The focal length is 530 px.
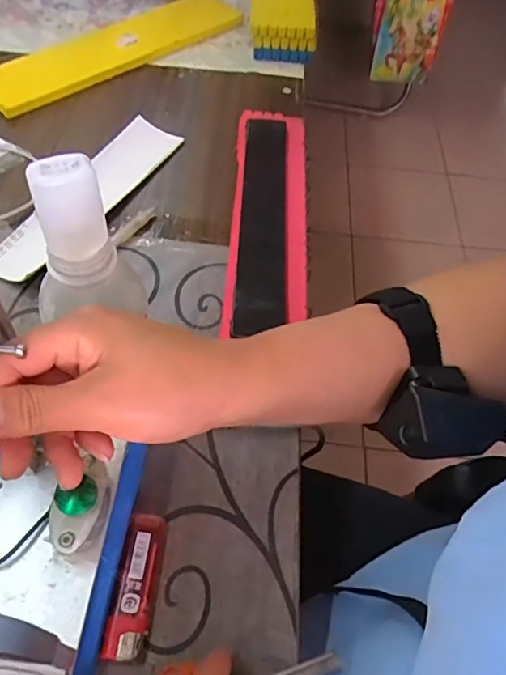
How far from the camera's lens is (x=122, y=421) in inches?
9.63

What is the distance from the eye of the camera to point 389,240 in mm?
1334

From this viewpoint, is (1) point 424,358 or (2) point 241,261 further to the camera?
(2) point 241,261

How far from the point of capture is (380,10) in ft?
4.567

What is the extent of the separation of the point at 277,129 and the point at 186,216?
0.488 feet

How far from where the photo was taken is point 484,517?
251 mm

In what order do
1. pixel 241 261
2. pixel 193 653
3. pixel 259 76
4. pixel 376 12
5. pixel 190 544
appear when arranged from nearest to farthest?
pixel 193 653, pixel 190 544, pixel 241 261, pixel 259 76, pixel 376 12

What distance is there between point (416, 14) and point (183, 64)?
0.943 metres

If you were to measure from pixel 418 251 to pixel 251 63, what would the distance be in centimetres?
80.6

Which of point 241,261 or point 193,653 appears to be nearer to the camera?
point 193,653

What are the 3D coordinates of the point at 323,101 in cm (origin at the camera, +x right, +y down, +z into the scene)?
(19.9, -66.9, 150.2)

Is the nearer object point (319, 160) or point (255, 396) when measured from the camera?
point (255, 396)

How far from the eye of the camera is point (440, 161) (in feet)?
4.922

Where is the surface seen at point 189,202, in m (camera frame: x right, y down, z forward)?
(-0.062, -0.132, 0.516)

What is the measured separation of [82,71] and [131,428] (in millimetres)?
531

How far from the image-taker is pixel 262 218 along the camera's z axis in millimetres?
478

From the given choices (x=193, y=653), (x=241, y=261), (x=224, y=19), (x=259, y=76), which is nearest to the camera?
(x=193, y=653)

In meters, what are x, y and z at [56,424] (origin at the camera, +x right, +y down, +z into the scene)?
(-0.089, 0.039, 0.237)

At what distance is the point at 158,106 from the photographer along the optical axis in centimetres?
60.0

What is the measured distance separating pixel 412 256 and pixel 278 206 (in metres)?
0.906

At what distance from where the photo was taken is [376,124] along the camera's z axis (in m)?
1.536

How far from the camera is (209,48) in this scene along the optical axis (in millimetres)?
680

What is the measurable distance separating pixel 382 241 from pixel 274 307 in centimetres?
99.1
